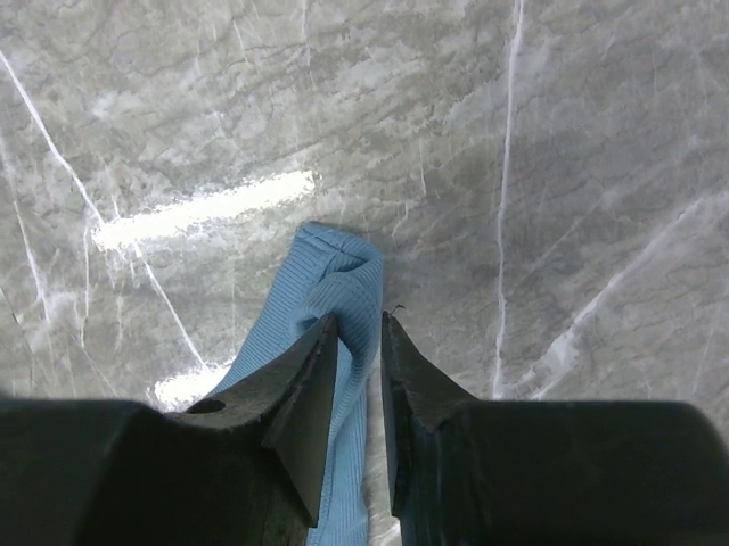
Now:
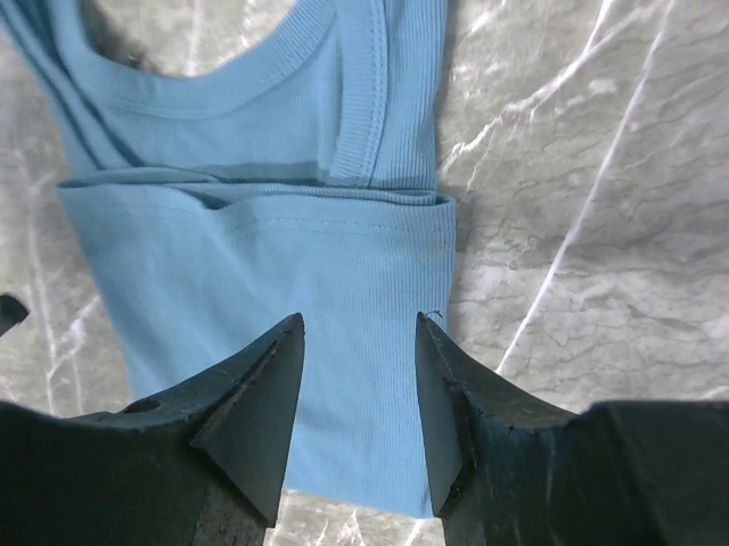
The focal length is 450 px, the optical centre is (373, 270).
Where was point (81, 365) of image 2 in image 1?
out of view
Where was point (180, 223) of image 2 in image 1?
out of view
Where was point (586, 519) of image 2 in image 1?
on the gripper
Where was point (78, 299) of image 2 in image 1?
out of view
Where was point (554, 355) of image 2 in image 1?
out of view
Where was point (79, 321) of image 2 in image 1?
out of view
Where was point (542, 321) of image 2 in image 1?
out of view
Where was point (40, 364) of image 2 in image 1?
out of view
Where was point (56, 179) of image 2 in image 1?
out of view
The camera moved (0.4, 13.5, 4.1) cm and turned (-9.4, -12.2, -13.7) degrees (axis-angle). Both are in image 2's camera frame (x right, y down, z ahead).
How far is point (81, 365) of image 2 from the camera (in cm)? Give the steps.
Match in image 1: out of view, so can't triangulate
Depth ~ 31.6 cm
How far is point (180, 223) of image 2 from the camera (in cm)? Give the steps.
Match in image 1: out of view, so can't triangulate
Depth ~ 22.2 cm
